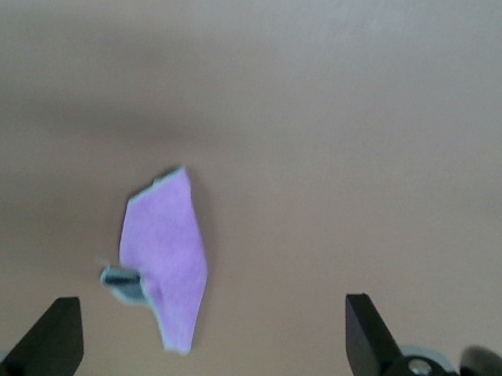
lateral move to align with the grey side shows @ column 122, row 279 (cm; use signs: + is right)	-14.2
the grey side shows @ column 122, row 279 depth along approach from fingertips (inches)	15.3
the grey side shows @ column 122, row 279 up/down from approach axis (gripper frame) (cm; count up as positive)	-16.7
